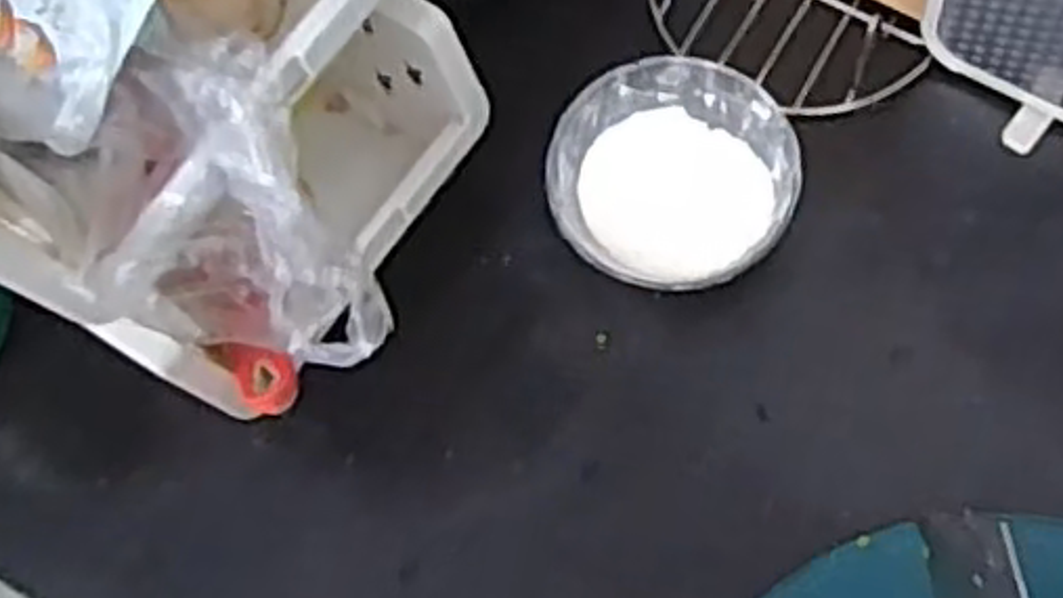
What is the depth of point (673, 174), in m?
0.632
